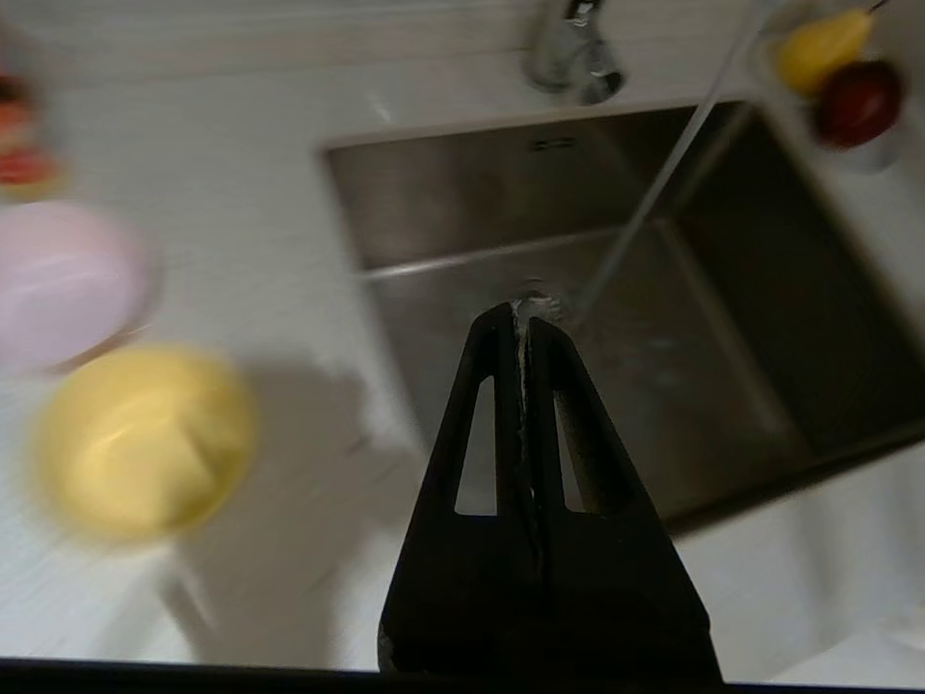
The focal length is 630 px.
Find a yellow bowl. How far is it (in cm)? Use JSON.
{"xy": [145, 427], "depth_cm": 43.3}
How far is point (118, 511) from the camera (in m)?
0.403
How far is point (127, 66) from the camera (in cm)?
57.2
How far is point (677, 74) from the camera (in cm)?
73.0
